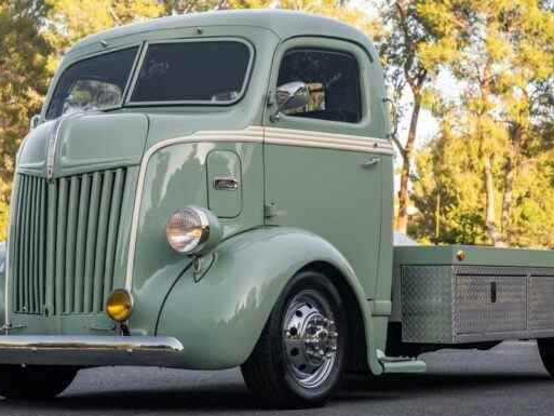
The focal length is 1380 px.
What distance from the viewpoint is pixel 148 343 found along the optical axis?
798 cm

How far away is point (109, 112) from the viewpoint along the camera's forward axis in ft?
30.7

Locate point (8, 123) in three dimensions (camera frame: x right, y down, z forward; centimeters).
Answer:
(-1280, -401, 6585)

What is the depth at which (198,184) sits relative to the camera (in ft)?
28.4

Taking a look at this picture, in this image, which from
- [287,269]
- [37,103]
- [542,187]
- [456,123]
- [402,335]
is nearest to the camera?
[287,269]

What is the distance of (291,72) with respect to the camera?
9414mm

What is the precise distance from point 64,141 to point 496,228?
44721mm

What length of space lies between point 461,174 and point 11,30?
24.0 m

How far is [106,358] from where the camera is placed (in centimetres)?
812

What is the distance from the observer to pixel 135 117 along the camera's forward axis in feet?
28.7

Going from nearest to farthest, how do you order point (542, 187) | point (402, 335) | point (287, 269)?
point (287, 269), point (402, 335), point (542, 187)

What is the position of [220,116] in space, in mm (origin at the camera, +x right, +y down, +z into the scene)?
(-362, -591, 8901)

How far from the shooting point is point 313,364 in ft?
28.5

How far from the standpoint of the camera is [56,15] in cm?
5810

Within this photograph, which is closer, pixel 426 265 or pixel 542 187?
pixel 426 265

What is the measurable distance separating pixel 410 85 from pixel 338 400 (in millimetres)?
46585

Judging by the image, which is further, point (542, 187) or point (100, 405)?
point (542, 187)

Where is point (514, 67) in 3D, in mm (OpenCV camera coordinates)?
(8641, -5106, 50187)

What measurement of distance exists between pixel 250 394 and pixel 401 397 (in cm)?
110

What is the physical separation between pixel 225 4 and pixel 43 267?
54.4 meters

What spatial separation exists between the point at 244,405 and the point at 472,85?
141 feet

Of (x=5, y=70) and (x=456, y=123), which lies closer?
(x=456, y=123)

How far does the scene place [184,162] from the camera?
8630 millimetres
